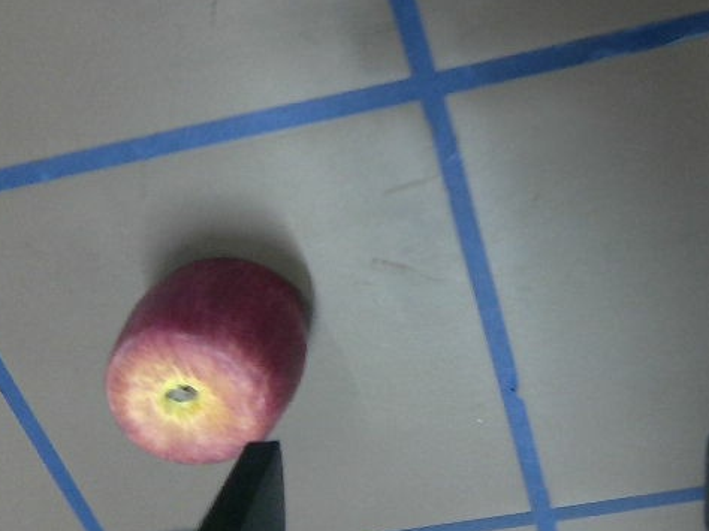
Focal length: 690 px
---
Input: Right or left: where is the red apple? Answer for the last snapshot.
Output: left
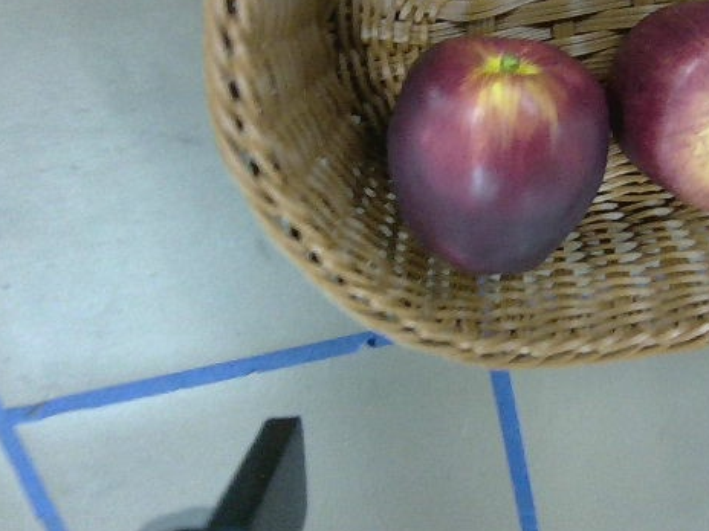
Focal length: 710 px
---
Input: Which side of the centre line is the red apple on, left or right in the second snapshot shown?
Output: right
